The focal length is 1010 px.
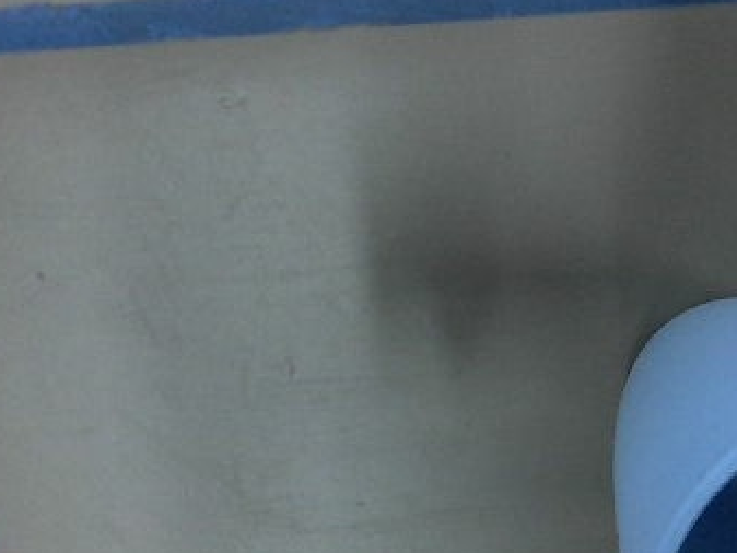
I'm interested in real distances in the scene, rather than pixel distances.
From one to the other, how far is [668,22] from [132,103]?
12.6cm

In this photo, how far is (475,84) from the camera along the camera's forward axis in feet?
0.773

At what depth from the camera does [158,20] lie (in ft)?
0.788

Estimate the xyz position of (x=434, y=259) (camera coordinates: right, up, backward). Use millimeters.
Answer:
(16, 4, -246)

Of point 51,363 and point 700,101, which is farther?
point 51,363

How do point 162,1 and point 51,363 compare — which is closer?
point 162,1

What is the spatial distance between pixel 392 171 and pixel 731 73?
0.083 metres

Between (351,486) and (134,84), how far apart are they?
0.364 ft

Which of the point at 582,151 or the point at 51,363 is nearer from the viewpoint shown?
the point at 582,151

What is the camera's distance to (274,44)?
239 mm

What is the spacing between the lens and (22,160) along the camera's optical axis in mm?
251

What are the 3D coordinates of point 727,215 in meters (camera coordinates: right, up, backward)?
(0.086, 0.015, -0.236)

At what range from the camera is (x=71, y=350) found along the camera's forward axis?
260 mm

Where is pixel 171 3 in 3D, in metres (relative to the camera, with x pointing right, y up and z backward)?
(-0.044, 0.062, -0.239)

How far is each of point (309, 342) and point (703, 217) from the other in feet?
0.331

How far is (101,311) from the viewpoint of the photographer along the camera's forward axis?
257 millimetres

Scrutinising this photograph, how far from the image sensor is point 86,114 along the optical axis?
0.247 meters

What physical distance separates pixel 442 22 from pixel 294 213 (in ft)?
0.187

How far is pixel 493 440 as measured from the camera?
25.5 centimetres

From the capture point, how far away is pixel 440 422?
25.5 cm

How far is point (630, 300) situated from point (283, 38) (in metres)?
0.103
